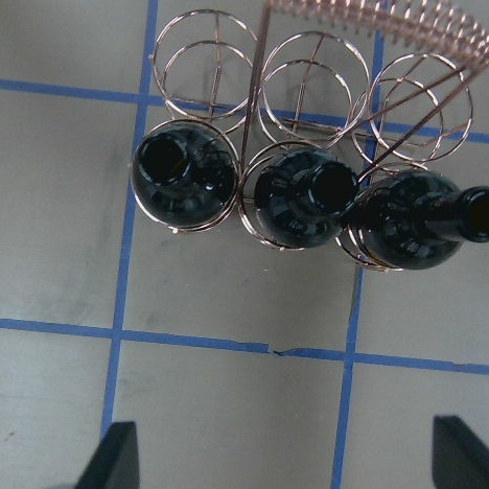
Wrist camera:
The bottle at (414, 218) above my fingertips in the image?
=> yes
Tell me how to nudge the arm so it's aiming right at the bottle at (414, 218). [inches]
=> right by 3.8, then up by 2.6
